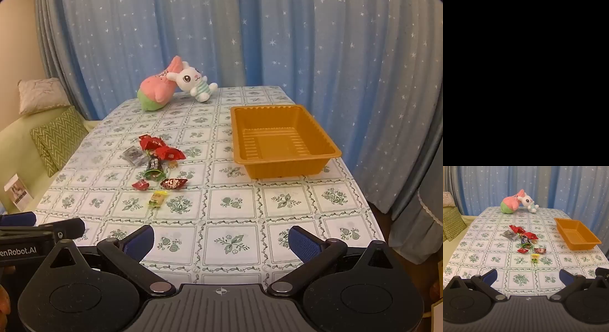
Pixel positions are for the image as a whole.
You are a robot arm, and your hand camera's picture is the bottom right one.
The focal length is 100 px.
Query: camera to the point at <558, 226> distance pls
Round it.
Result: Roughly 53 centimeters.
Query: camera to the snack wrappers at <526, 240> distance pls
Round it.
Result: Roughly 44 centimeters.
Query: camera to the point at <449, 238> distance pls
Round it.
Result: Roughly 92 centimeters.
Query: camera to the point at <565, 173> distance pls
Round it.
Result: Roughly 67 centimeters.
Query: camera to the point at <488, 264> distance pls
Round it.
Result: Roughly 34 centimeters.
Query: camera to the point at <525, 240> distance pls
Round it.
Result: Roughly 44 centimeters.
